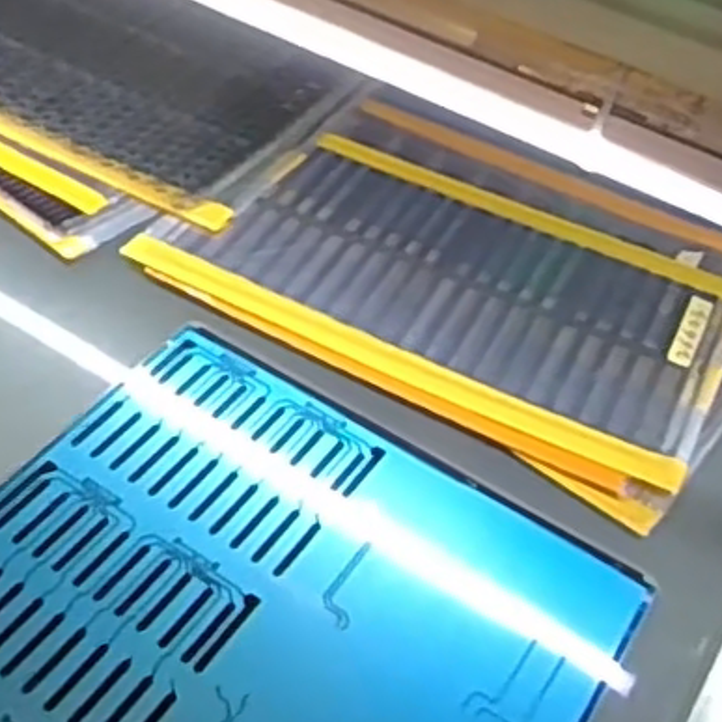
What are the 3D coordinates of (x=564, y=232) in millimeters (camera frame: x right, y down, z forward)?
(206, -131, 1098)

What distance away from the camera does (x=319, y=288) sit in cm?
100.3

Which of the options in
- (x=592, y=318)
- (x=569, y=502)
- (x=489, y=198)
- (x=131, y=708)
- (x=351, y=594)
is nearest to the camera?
(x=131, y=708)

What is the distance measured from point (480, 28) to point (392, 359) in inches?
12.36

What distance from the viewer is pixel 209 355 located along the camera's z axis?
0.933 metres

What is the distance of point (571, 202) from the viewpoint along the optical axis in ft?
3.715

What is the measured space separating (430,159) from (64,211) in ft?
1.262

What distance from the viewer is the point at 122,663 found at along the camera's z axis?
28.83 inches

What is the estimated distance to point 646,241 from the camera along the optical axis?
3.636 feet

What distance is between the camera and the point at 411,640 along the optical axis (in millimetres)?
765

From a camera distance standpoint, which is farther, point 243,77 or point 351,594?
point 243,77

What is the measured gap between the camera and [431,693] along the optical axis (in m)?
0.737

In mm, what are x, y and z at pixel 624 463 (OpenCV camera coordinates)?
(210, 81, 877)

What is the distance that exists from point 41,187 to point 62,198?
27mm

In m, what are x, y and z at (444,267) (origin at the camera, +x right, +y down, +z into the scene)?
(0.080, -0.089, 1.034)

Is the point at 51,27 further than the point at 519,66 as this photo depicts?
Yes

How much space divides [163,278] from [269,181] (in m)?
0.178

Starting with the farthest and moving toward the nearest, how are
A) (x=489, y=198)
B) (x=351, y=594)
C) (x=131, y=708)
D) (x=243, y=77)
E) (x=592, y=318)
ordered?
(x=243, y=77), (x=489, y=198), (x=592, y=318), (x=351, y=594), (x=131, y=708)

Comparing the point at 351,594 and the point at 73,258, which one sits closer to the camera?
the point at 351,594

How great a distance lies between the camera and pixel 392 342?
954mm

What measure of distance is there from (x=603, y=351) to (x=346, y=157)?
357 millimetres

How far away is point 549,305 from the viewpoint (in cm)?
101.3

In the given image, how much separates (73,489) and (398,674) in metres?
0.276
